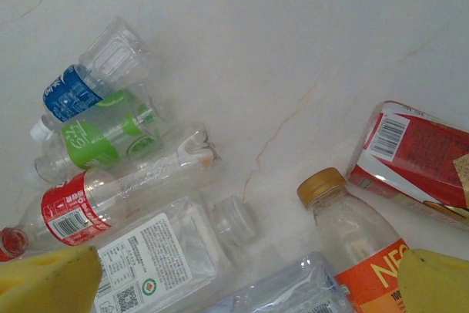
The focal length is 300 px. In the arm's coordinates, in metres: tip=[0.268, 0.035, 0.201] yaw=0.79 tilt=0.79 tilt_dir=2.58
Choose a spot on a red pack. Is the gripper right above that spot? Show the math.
Red pack: pixel (420, 155)
Going straight down, the gripper lands at: (291, 254)
Offset right in the image ≈ 0.095 m
Offset up in the image ≈ 0.067 m
Image right, in the arm's axes = (cos(yaw), sin(yaw)) = (cos(0.79), sin(0.79)) = (0.704, 0.710)
Image up, in the arm's axes = (-sin(yaw), cos(yaw)) = (-0.710, 0.704)
Move = offset right · image right + offset up · image up = 0.095 · (0.704, 0.710) + 0.067 · (-0.710, 0.704) = (0.019, 0.115) m
Target = tip + move = (0.268, 0.035) + (0.019, 0.115) = (0.287, 0.150) m
Length of the move = √(0.019² + 0.115²) = 0.117 m
Lined up (within 0.02 m)? 0.117 ≥ 0.02, so no
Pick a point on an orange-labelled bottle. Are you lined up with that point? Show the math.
Orange-labelled bottle: pixel (370, 270)
Going straight down, the gripper lands at: (291, 254)
Offset right in the image ≈ 0.056 m
Offset up in the image ≈ -0.009 m
Image right, in the arm's axes = (cos(yaw), sin(yaw)) = (cos(0.79), sin(0.79)) = (0.704, 0.710)
Image up, in the arm's axes = (-sin(yaw), cos(yaw)) = (-0.710, 0.704)
Move = offset right · image right + offset up · image up = 0.056 · (0.704, 0.710) + (-0.009) · (-0.710, 0.704) = (0.046, 0.033) m
Target = tip + move = (0.268, 0.035) + (0.046, 0.033) = (0.314, 0.068) m
Length of the move = √(0.046² + 0.033²) = 0.057 m
Lined up (within 0.02 m)? 0.057 ≥ 0.02, so no
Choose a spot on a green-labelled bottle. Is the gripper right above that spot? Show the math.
Green-labelled bottle: pixel (96, 141)
Going straight down, the gripper lands at: (291, 254)
Offset right in the image ≈ -0.174 m
Offset up in the image ≈ 0.098 m
Image right, in the arm's axes = (cos(yaw), sin(yaw)) = (cos(0.79), sin(0.79)) = (0.704, 0.710)
Image up, in the arm's axes = (-sin(yaw), cos(yaw)) = (-0.710, 0.704)
Move = offset right · image right + offset up · image up = -0.174 · (0.704, 0.710) + 0.098 · (-0.710, 0.704) = (-0.192, -0.055) m
Target = tip + move = (0.268, 0.035) + (-0.192, -0.055) = (0.076, -0.020) m
Length of the move = √((-0.192)² + (-0.055)²) = 0.200 m
Lined up (within 0.02 m)? 0.200 ≥ 0.02, so no
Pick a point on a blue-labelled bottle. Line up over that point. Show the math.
Blue-labelled bottle: pixel (73, 93)
Going straight down, the gripper lands at: (291, 254)
Offset right in the image ≈ -0.208 m
Offset up in the image ≈ 0.150 m
Image right, in the arm's axes = (cos(yaw), sin(yaw)) = (cos(0.79), sin(0.79)) = (0.704, 0.710)
Image up, in the arm's axes = (-sin(yaw), cos(yaw)) = (-0.710, 0.704)
Move = offset right · image right + offset up · image up = -0.208 · (0.704, 0.710) + 0.150 · (-0.710, 0.704) = (-0.253, -0.042) m
Target = tip + move = (0.268, 0.035) + (-0.253, -0.042) = (0.015, -0.007) m
Length of the move = √((-0.253)² + (-0.042)²) = 0.256 m
Already lined up (within 0.02 m)? 0.256 ≥ 0.02, so no
